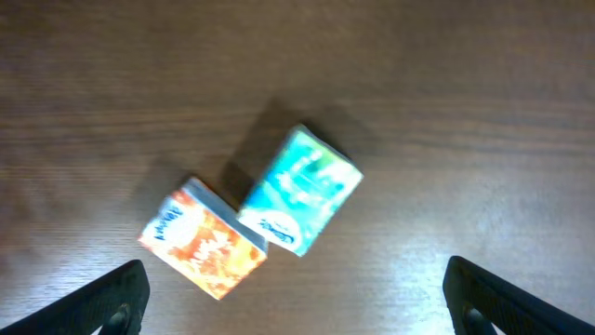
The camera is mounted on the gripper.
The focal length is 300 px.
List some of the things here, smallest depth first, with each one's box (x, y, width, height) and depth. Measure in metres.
1. teal small box: [238, 125, 125, 132]; 0.194 m
2. orange small box: [139, 178, 128, 122]; 0.199 m

